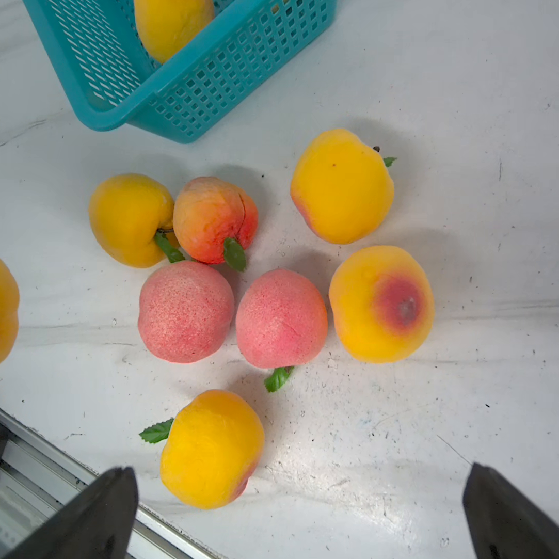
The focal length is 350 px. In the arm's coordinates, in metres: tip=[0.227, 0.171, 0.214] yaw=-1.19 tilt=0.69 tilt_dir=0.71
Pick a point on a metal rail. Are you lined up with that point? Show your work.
Metal rail: pixel (41, 463)
Spot straight below the gripper: (362, 402)
Gap right in the image ≈ -0.339 m
Gap up in the image ≈ -0.071 m
Image right, in the arm's axes = (cos(yaw), sin(yaw)) = (cos(-1.19), sin(-1.19)) = (0.372, -0.928)
Image up, in the arm's axes = (-sin(yaw), cos(yaw)) = (0.928, 0.372)
Move = gap right * image right + gap up * image up = -0.339 * (0.372, -0.928) + (-0.071) * (0.928, 0.372) = (-0.192, 0.288) m
Goal = tip + move = (0.227, 0.171) + (-0.192, 0.288) = (0.035, 0.459) m
Length of the move = sqrt((-0.192)^2 + 0.288^2) = 0.346 m
Lined up (within 0.02 m)? 0.346 >= 0.02, so no
